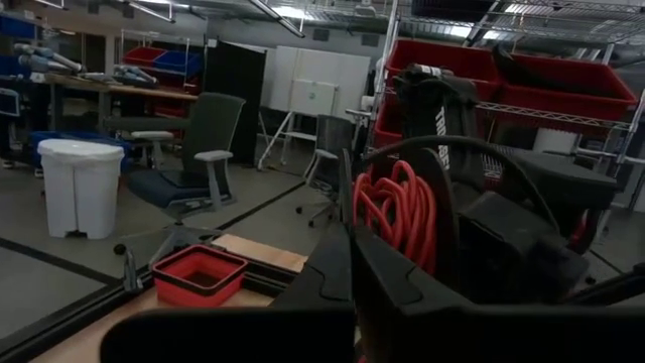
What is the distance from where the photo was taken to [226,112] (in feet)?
6.677

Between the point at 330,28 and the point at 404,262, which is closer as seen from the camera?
the point at 404,262

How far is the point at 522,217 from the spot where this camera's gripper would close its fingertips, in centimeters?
13.4

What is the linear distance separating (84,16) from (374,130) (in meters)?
5.440

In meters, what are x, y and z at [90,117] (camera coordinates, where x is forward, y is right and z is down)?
(3.181, -2.309, -0.657)

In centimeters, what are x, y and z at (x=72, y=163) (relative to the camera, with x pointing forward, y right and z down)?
(198.2, -155.1, -12.5)

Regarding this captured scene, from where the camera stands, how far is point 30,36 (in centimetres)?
425.8

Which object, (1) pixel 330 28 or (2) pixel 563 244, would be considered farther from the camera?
(1) pixel 330 28

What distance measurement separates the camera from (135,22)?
5224 millimetres

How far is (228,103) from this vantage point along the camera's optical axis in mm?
2051

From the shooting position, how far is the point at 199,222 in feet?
8.672

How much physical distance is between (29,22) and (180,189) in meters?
4.355

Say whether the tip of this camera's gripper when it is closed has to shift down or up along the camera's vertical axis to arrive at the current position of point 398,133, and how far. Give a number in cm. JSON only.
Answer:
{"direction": "up", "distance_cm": 28.4}

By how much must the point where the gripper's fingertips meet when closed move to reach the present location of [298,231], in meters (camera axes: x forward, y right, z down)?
(2.704, -0.232, 0.387)

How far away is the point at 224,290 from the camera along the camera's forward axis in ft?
1.651

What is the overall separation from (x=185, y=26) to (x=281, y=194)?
11.906 feet

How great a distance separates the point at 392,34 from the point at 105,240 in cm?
221.9

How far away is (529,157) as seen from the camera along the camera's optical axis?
24.4 cm

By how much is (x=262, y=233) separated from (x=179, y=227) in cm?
73.3

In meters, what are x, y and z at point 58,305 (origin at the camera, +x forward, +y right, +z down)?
(1.525, -1.256, 0.571)

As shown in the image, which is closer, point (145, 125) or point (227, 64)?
point (145, 125)

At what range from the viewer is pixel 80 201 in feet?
6.811

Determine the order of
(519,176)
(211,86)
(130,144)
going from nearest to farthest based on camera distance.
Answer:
1. (519,176)
2. (130,144)
3. (211,86)

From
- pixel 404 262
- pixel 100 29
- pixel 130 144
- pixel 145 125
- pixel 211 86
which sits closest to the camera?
pixel 404 262

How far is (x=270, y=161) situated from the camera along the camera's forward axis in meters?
4.976

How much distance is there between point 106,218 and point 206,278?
80.97 inches

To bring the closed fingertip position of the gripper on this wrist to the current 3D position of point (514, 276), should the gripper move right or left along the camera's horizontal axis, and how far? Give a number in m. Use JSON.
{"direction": "right", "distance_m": 0.099}
